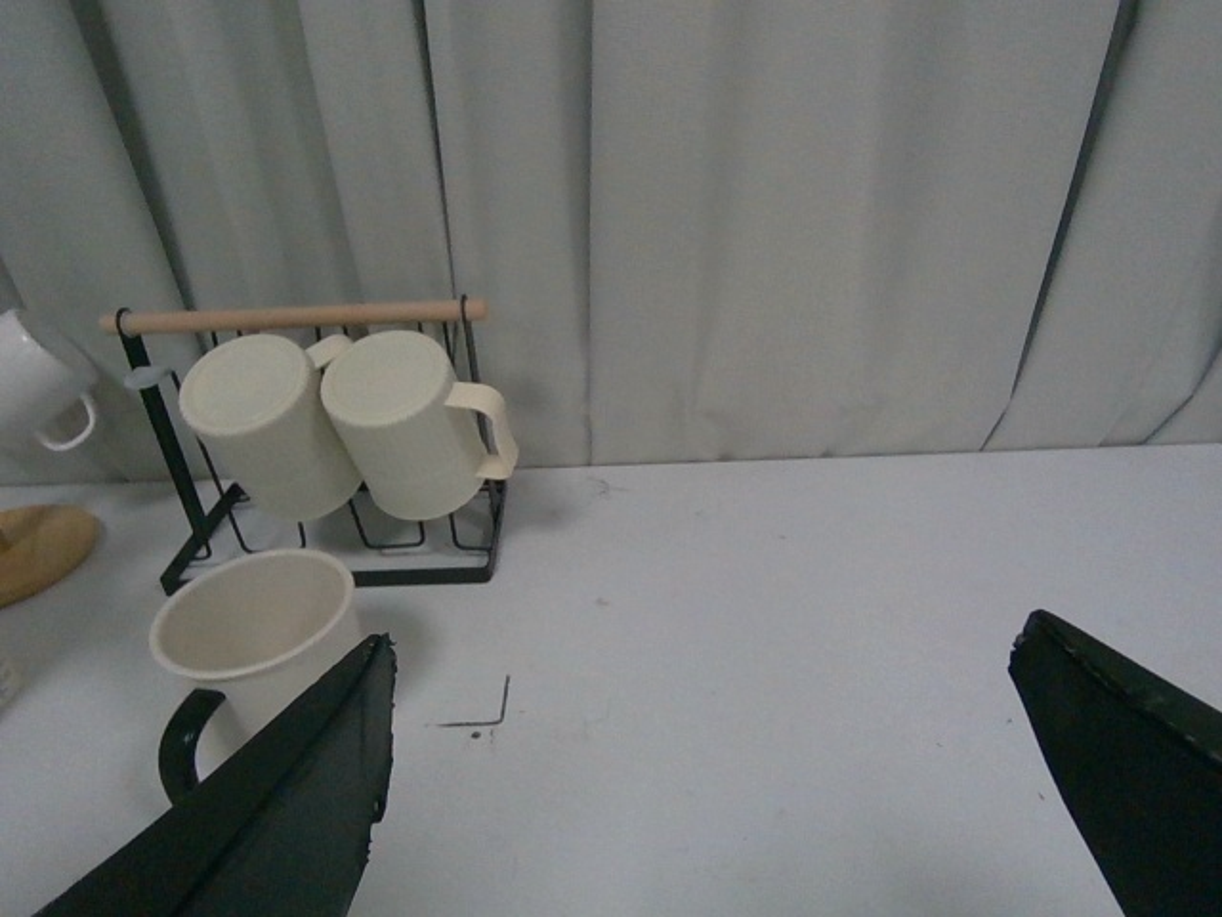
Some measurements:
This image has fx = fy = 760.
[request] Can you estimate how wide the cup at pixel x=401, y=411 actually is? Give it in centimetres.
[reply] 8.7 centimetres.
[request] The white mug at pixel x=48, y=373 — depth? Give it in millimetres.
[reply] 478 millimetres.
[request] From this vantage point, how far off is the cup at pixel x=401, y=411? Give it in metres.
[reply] 0.421 metres.
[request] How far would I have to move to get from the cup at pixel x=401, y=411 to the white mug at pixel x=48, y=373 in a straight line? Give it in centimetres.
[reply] 25.0 centimetres.
